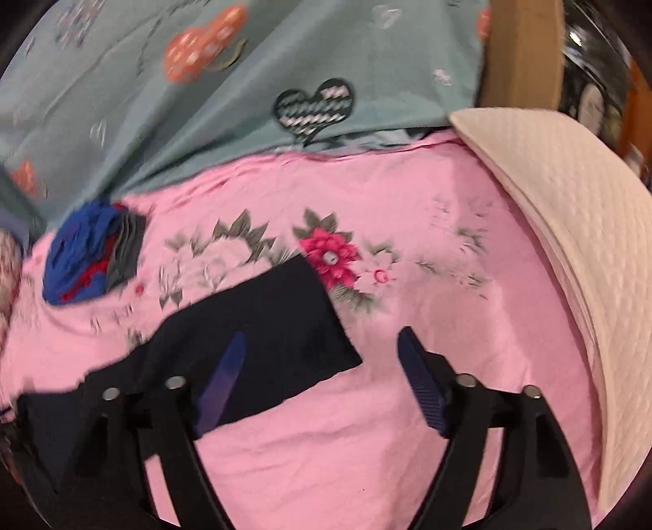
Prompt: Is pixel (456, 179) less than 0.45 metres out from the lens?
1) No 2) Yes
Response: 2)

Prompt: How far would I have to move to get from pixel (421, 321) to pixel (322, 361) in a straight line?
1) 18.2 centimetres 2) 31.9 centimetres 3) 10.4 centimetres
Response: 3)

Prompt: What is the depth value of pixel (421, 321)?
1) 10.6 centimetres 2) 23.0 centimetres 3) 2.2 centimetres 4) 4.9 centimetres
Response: 2)

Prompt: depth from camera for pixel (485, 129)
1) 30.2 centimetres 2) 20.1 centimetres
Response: 1)

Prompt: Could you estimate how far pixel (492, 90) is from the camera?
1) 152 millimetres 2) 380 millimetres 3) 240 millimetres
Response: 2)

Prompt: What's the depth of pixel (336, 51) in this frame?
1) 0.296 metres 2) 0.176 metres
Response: 1)

